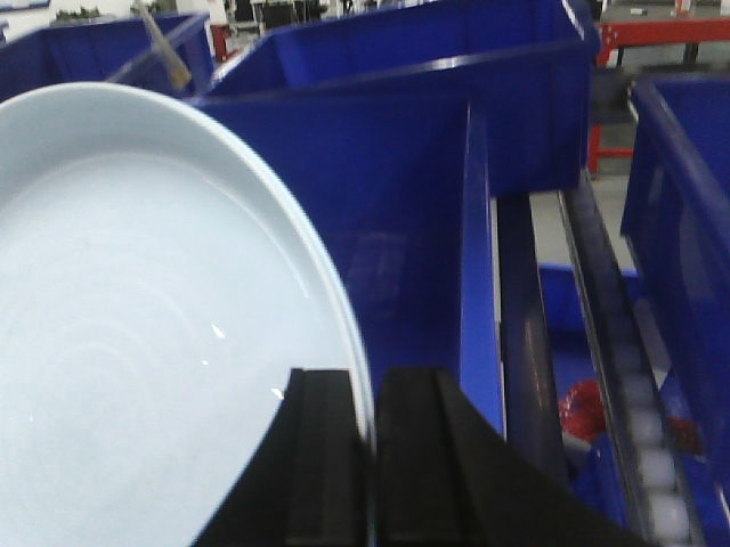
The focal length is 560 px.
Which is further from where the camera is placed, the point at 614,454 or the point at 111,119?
the point at 614,454

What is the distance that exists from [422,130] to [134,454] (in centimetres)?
50.9

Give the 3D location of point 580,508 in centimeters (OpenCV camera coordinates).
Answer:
(2.6, 3.1, 7.0)

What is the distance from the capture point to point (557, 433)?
414 mm

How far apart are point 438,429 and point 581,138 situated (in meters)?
0.600

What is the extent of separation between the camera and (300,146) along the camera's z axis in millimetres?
647

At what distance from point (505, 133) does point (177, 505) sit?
1.826 ft

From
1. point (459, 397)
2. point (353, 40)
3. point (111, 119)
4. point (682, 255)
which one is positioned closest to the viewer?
point (459, 397)

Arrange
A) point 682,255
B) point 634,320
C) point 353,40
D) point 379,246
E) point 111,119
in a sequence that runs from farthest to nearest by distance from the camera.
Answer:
point 353,40 > point 379,246 > point 634,320 > point 682,255 > point 111,119

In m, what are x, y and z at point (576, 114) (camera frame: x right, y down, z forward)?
(0.227, -0.150, 0.611)

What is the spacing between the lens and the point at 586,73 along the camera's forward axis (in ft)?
1.900

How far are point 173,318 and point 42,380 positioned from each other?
0.160 feet

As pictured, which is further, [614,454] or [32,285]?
[614,454]

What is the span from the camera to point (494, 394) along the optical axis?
25.5cm

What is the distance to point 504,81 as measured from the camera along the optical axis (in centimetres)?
58.5

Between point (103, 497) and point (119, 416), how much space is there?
0.022 meters

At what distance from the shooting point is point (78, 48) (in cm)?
107.2

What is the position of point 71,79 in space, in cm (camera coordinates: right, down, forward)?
(-56.5, -33.9, 110.2)

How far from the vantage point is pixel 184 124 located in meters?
0.141

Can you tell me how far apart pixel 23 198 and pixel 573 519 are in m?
0.167

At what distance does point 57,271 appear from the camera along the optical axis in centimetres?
16.6

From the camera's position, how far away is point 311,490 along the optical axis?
0.078m

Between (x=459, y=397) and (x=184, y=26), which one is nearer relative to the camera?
(x=459, y=397)
